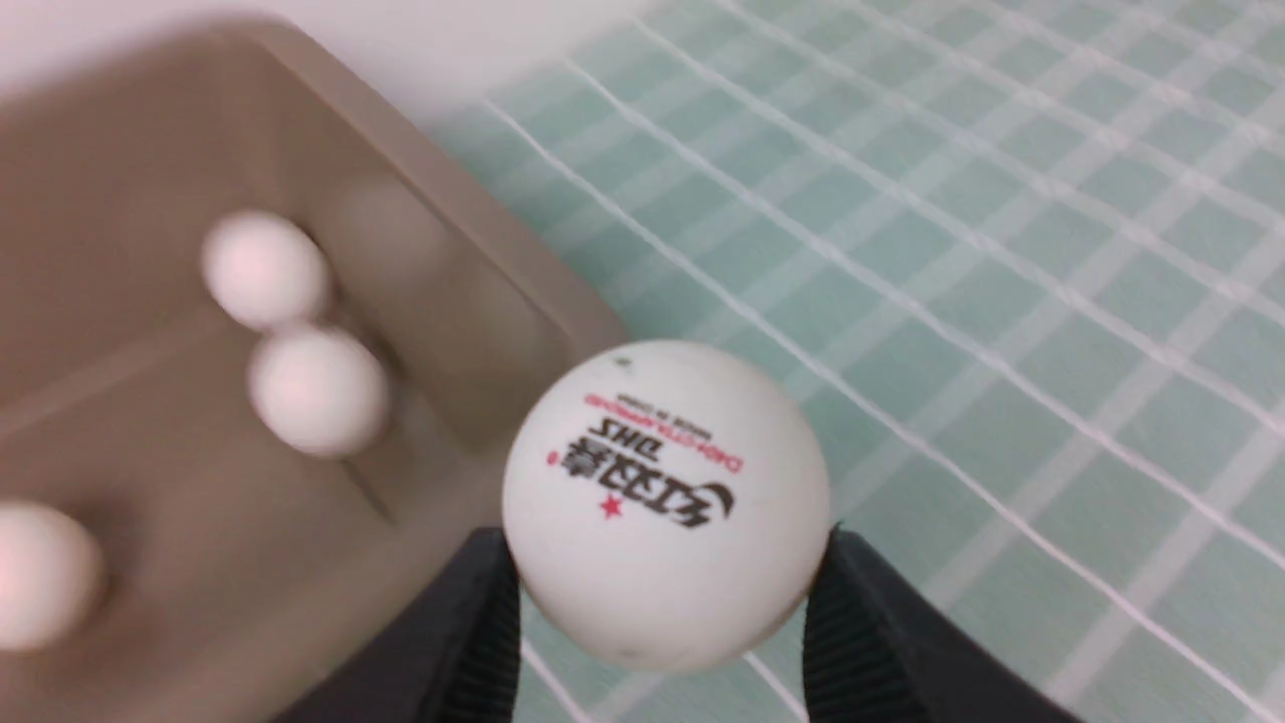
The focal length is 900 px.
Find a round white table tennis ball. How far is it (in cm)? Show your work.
Position in the image: (667, 483)
Edges: (593, 359), (740, 652)
Apparent span = √((740 - 593)² + (652 - 359)²) = 328 px
Real span ≈ 3.7 cm
Distance = focal length · real span / apparent span = 900 · 3.7 / 328 = 10.2 cm
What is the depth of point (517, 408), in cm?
26.9
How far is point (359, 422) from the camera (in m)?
0.294
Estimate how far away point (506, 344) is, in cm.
25.5
